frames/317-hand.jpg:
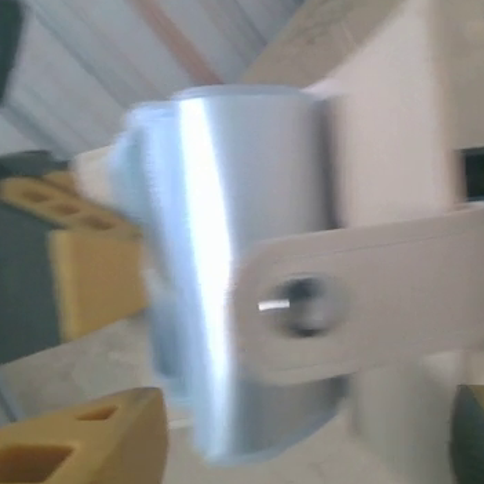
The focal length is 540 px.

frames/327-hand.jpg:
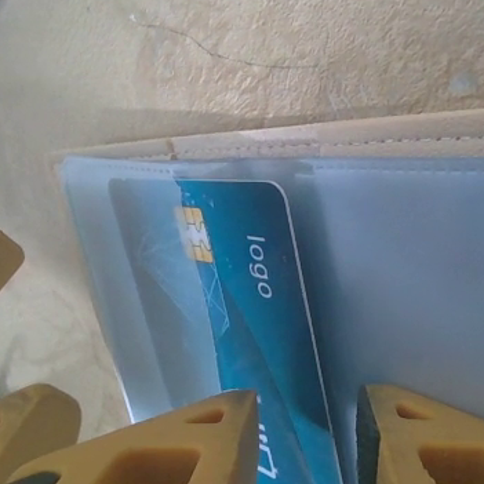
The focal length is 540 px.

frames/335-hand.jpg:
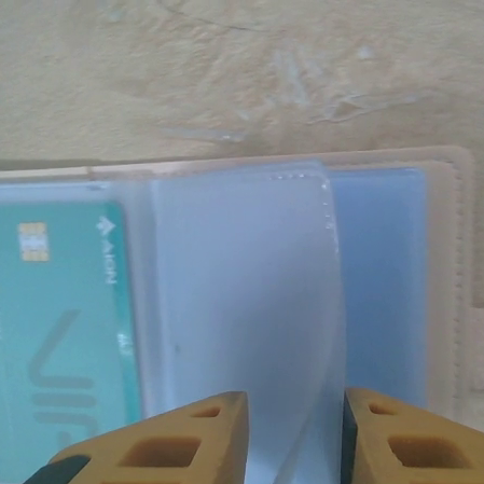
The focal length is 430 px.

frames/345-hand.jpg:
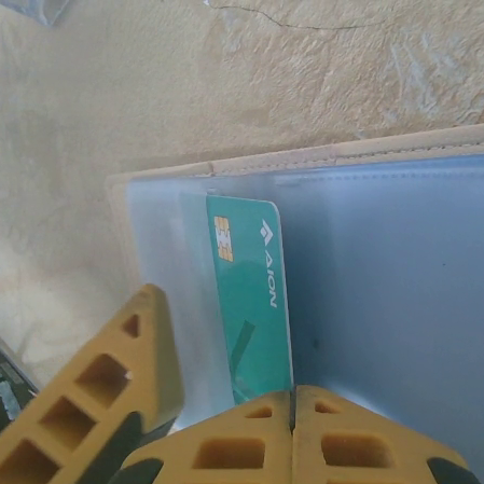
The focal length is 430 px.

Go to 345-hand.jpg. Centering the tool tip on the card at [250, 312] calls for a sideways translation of one centimetre left.
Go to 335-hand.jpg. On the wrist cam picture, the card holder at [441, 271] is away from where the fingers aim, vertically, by two centimetres up.
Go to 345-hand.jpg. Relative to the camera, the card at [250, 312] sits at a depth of ten centimetres.
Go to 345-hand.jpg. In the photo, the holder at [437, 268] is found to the right of the gripper.
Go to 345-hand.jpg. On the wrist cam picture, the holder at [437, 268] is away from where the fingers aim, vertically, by three centimetres up.
